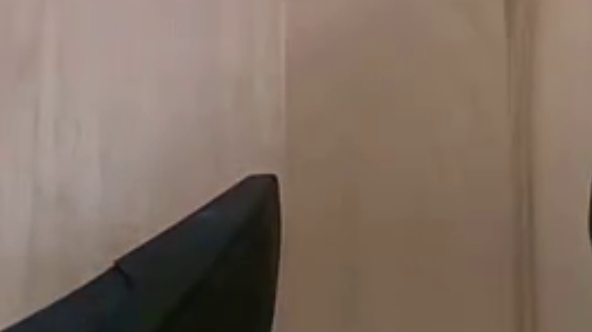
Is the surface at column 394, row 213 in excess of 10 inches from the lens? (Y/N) N
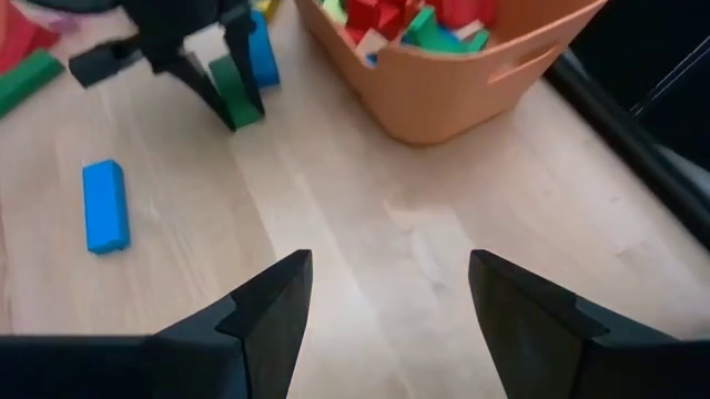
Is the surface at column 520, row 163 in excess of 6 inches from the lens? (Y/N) Y
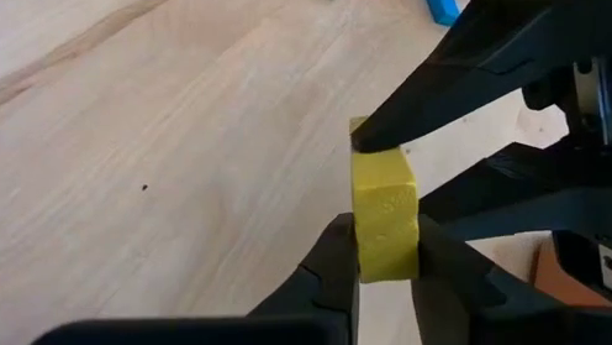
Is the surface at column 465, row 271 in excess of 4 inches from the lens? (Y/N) N
